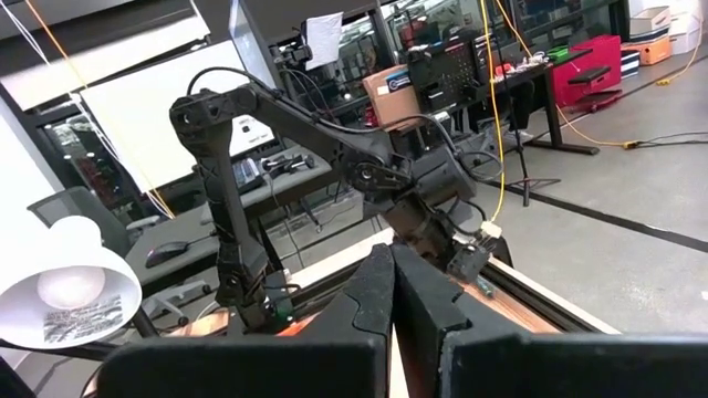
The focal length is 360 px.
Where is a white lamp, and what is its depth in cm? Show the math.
Position in the image: (70, 285)
Edges: (33, 251), (89, 341)
Size in pixels = sqrt((89 - 33)**2 + (341 - 251)**2) = 106 px
Real size ~ 12.4 cm
Distance from the camera = focal length * real size / size in pixels = 360 * 12.4 / 106 = 42.1 cm
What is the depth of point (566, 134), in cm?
321.9
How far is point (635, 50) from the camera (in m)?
3.956
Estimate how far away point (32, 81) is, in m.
2.761
